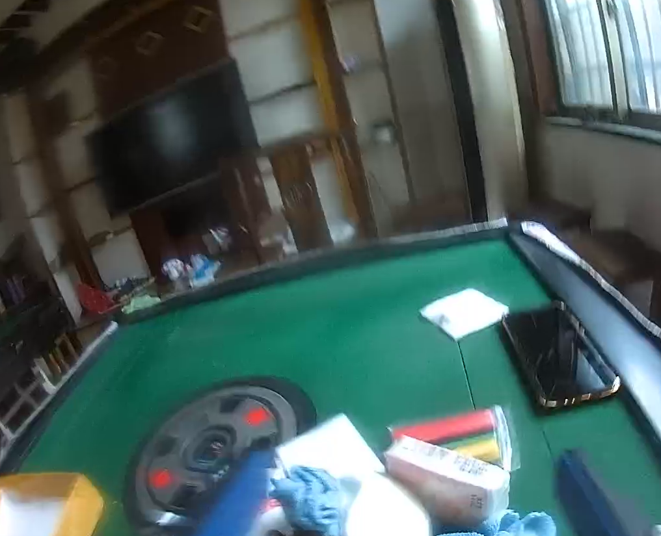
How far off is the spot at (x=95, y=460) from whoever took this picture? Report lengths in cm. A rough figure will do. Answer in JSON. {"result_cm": 39}
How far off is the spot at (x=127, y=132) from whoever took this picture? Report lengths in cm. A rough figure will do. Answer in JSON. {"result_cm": 232}
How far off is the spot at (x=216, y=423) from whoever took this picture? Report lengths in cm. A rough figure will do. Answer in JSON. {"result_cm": 39}
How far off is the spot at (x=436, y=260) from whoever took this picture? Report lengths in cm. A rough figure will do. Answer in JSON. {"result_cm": 62}
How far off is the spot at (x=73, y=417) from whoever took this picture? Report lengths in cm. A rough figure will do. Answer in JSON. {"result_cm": 51}
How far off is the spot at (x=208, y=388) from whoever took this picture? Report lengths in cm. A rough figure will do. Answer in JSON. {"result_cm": 47}
